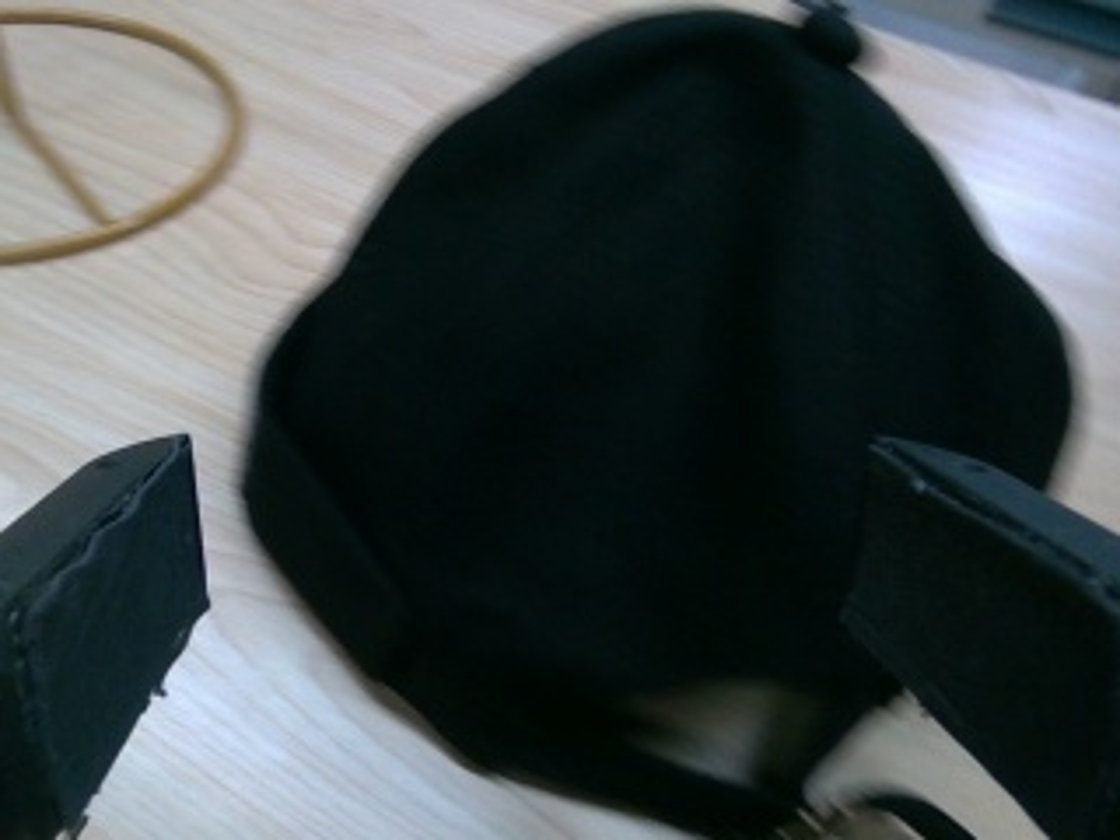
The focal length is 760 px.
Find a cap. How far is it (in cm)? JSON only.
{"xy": [663, 369], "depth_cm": 13.6}
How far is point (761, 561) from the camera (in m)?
0.131
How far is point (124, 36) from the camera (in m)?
0.323
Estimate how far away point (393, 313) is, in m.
0.155
